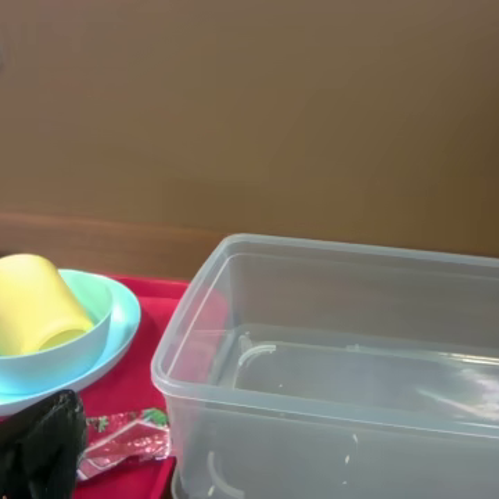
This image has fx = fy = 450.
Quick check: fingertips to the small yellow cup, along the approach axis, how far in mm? 206mm
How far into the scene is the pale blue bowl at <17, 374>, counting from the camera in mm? 314mm
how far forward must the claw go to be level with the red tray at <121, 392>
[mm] 187mm
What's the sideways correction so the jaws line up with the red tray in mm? Left 136mm
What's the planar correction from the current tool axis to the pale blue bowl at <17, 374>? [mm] Left 201mm and down 141mm
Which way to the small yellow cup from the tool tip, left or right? Left
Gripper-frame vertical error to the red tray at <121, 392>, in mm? Down 167mm
